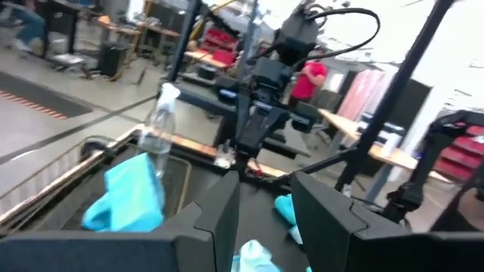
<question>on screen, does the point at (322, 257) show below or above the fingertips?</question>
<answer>below</answer>
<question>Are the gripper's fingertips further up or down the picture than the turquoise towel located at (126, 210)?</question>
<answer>up</answer>
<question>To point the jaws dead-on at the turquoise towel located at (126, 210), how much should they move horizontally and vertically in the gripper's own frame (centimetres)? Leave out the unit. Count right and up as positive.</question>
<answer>-21.7, -20.9</answer>
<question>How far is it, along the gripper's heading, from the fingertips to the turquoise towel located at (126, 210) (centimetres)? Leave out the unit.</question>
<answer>26.1</answer>
